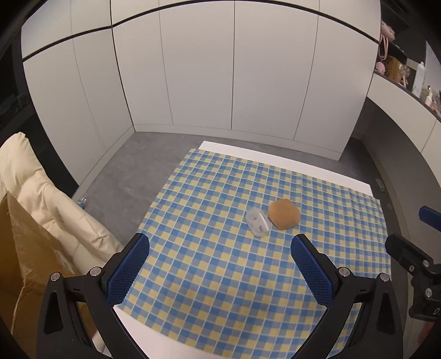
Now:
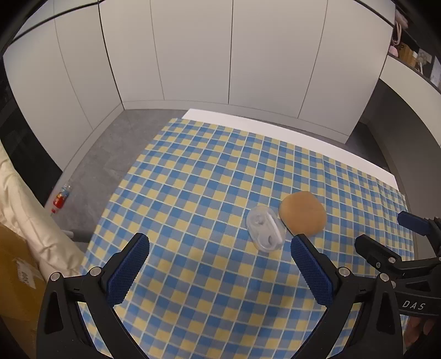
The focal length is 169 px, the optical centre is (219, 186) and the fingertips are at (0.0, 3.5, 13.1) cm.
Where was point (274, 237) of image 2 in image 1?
[263, 226]
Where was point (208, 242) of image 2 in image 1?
[222, 231]
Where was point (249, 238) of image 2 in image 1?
[247, 228]
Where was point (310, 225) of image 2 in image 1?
[288, 220]
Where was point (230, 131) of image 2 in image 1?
[234, 159]
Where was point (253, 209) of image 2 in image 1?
[250, 210]
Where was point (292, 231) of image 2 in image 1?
[276, 224]
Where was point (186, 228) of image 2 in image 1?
[207, 223]
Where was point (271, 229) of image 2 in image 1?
[261, 221]
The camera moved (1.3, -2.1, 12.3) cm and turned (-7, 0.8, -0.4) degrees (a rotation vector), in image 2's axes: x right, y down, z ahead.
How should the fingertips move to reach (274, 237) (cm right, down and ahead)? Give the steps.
In image 1: (263, 226)
Lens distortion: small
Corrected for the turn = (263, 226) rotated by (7, -0.8, 0.4) degrees = (259, 205)
Disparity in y = 205 - 237 = -32 px
Pixels from centre = 205 - 186 = 19 px
Depth = (focal length * move down - pixels from centre * move ahead) / disparity = (169 * (-2.1) - 19 * 12.3) / (-32) = (-354.9 - 233.7) / (-32) = -588.6 / (-32) = 18.4 cm
Right of the camera: about 6.4 cm
Down from the camera: about 5.9 cm
Offset = (right, down, depth) - fingertips = (6.4, 5.9, 18.4) - (0.0, 3.5, 13.1) = (6.4, 2.4, 5.3) cm
Is that point where the fingertips would close? no
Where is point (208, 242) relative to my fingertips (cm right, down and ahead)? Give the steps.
In image 1: (222, 231)
Lens distortion: small
Corrected for the turn = (222, 231) rotated by (7, -0.8, 0.4) degrees = (219, 209)
Disparity in y = 209 - 242 = -33 px
Pixels from centre = 209 - 186 = 23 px
Depth = (focal length * move down - pixels from centre * move ahead) / disparity = (169 * (-2.1) - 23 * 12.3) / (-33) = (-354.9 - 282.9) / (-33) = -637.8 / (-33) = 19.3 cm
Right of the camera: about -1.3 cm
Down from the camera: about 6.6 cm
Offset = (right, down, depth) - fingertips = (-1.3, 6.6, 19.3) - (0.0, 3.5, 13.1) = (-1.3, 3.1, 6.2) cm
Is that point where the fingertips would close? no
